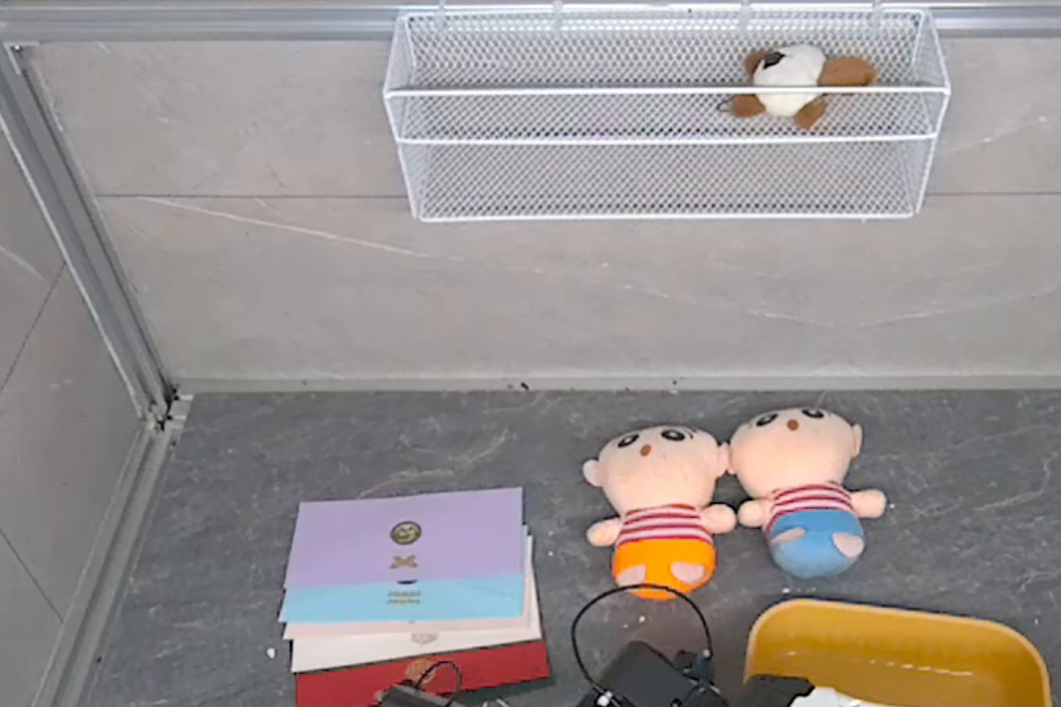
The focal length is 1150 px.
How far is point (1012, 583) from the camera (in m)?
1.073
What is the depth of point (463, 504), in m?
1.135
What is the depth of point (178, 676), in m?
1.013
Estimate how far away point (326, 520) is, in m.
1.118
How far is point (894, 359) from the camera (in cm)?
124.4
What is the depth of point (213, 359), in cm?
124.4
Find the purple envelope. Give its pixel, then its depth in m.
(433, 531), 1.104 m
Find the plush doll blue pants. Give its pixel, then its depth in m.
(795, 463), 1.067 m
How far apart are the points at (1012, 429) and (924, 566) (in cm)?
21.2
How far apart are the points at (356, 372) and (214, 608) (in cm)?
32.1
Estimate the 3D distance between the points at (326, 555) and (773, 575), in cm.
42.3
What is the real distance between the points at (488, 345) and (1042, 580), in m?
0.610
